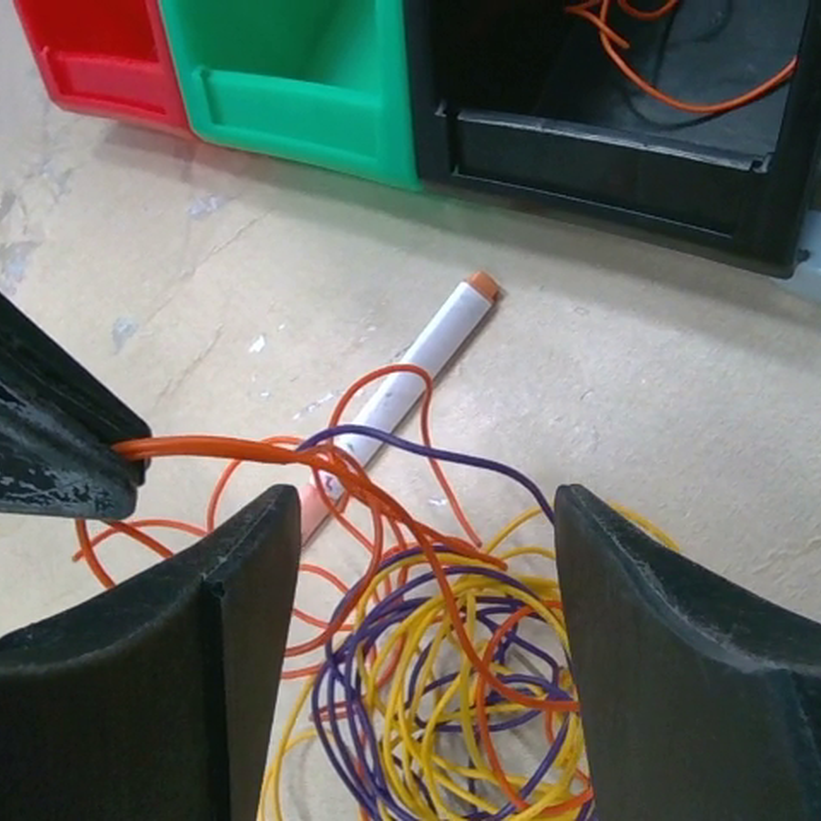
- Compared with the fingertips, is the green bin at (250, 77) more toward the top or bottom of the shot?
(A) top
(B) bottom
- A
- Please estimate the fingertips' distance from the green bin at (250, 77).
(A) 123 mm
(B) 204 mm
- B
